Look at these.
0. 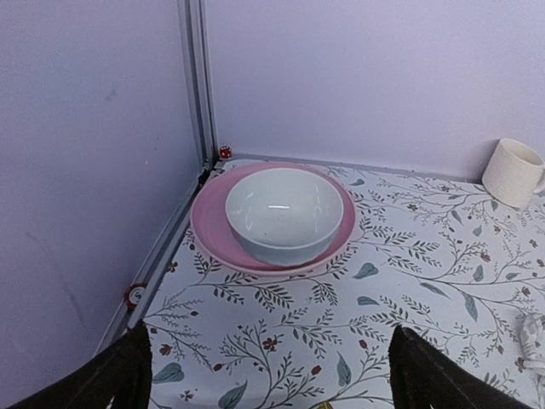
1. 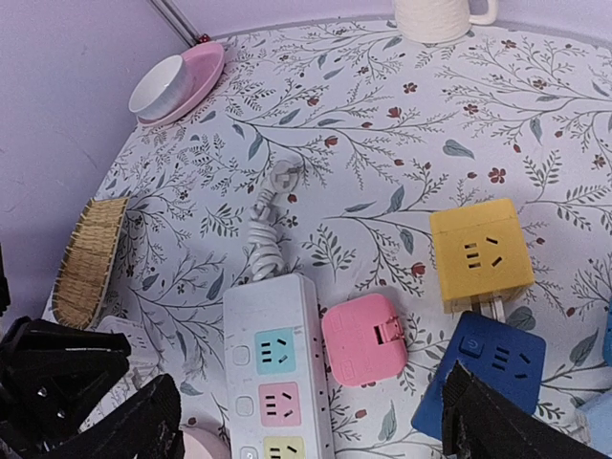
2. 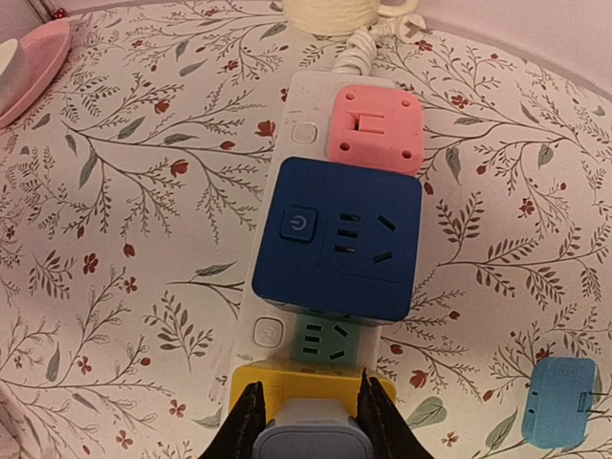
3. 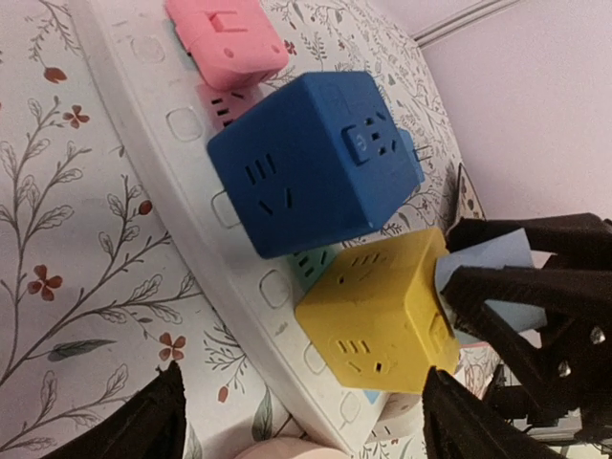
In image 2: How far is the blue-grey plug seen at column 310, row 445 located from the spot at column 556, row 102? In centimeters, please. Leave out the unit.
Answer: 36.1
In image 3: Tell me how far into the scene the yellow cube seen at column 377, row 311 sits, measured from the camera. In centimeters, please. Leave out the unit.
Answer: 12.2
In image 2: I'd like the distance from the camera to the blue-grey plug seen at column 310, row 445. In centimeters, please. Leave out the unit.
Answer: 6.2
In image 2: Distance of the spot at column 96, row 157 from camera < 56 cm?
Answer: yep
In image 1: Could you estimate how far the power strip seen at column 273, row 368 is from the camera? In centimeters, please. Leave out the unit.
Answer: 23.0
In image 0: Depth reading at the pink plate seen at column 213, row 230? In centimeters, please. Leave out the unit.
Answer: 32.8
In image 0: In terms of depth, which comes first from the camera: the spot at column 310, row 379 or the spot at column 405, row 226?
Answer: spot at column 310, row 379
